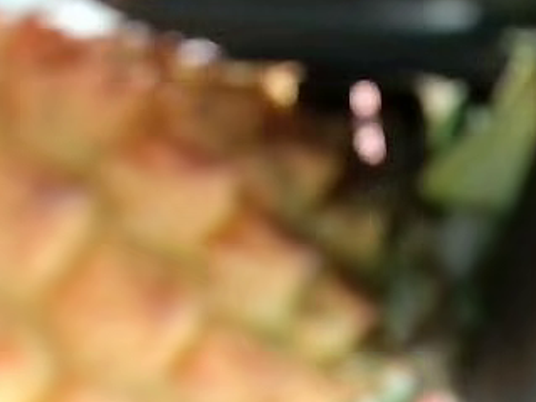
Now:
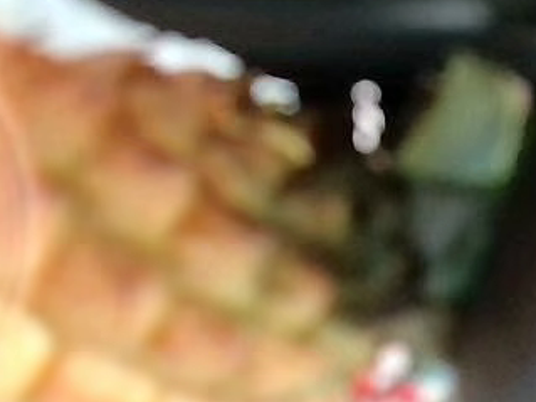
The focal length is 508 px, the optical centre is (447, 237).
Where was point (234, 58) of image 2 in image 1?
on the gripper
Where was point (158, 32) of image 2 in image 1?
on the gripper
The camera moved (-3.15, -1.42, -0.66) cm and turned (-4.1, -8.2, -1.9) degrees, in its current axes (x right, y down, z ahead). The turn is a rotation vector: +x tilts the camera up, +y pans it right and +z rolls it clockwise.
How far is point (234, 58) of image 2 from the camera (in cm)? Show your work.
Match in image 1: it moves with the camera, so can't triangulate
Depth by eye ≈ 7.1 cm
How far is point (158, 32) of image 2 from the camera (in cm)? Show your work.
Match in image 1: it moves with the camera, so can't triangulate
Depth by eye ≈ 6.6 cm
